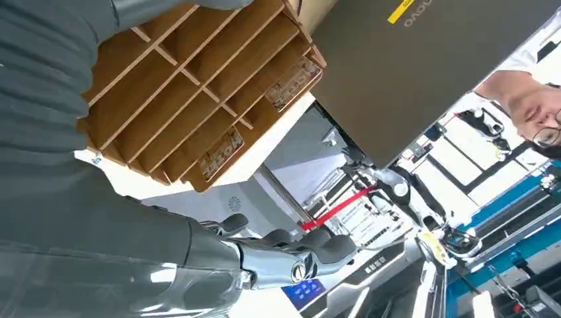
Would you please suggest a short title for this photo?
Robot Hand Beside a Divided Box
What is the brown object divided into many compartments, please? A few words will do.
A compartmented storage box
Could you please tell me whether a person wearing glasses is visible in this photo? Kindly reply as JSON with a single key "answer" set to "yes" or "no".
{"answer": "yes"}
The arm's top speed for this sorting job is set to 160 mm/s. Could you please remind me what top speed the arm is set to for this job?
The arm's top speed is set to 160 mm/s.
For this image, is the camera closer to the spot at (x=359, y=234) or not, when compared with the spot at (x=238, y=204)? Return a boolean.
False
